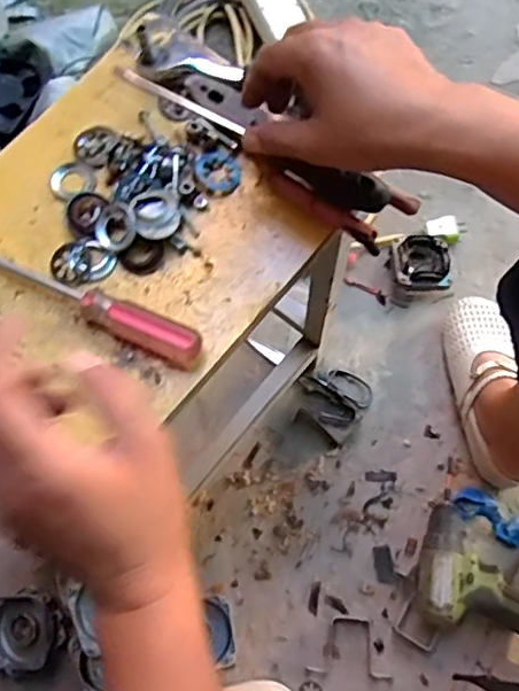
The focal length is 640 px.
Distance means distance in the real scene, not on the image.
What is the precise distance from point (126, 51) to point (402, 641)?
0.701m

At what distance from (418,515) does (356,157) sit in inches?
22.31

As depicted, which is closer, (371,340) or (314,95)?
(314,95)

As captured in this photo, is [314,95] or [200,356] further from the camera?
[200,356]

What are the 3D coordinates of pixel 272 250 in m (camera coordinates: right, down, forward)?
(0.009, -0.067, 0.454)

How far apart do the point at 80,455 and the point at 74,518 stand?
27mm

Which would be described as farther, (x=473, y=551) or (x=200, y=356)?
(x=473, y=551)

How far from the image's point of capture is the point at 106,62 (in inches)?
19.76

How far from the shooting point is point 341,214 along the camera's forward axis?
1.453 feet

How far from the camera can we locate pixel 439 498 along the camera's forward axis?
0.815 m

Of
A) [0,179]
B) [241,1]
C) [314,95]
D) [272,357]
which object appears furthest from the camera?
[241,1]

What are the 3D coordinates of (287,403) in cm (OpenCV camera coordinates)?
(3.7, 7.8, 85.1)

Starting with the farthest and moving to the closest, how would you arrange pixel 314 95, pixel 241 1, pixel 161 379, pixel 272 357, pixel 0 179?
1. pixel 241 1
2. pixel 272 357
3. pixel 0 179
4. pixel 161 379
5. pixel 314 95

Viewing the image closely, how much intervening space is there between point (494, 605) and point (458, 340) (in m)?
0.332

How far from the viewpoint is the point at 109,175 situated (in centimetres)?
46.8

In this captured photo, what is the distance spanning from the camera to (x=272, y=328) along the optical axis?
2.920ft

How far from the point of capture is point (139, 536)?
0.952ft

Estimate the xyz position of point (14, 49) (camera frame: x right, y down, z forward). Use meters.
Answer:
(-0.343, -0.414, 0.902)

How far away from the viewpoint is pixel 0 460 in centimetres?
26.8

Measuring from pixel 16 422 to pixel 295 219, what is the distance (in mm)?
266

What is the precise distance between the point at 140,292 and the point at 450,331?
550 millimetres

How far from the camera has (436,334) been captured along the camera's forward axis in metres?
0.898

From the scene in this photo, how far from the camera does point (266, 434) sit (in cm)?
84.4
